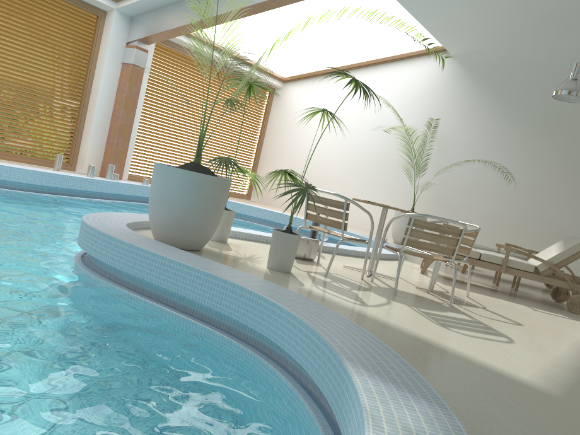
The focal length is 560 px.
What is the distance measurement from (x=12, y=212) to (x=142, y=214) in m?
1.56

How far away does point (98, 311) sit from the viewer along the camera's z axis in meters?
3.27

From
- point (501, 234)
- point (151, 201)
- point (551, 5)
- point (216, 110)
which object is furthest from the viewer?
point (216, 110)

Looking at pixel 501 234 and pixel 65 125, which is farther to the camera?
pixel 501 234

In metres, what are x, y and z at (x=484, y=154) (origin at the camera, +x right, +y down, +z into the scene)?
(4.00, -1.29, 11.57)

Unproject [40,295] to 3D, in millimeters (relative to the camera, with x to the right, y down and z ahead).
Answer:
(-1491, 469, 3316)

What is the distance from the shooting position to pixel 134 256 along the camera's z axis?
3.83 meters

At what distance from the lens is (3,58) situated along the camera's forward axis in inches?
363

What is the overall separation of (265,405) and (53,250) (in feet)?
9.43

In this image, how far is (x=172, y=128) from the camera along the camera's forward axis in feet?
41.0

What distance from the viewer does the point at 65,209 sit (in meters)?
7.13

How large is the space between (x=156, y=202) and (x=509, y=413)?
3.06 metres

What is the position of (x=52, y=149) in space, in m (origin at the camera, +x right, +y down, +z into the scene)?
(-4.37, -1.25, 10.26)

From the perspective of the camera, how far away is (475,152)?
11678 mm

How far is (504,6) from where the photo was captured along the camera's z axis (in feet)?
32.0

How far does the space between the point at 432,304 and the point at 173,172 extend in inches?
95.2

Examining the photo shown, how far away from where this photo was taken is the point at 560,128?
35.4ft

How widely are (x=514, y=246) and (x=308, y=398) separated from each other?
7.20 metres

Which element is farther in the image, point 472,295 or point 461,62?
point 461,62

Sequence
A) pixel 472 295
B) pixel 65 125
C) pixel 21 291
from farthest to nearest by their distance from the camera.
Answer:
pixel 65 125, pixel 472 295, pixel 21 291

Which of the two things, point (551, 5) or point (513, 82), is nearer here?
point (551, 5)

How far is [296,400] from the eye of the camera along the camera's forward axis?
104 inches

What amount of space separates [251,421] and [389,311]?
1901 millimetres
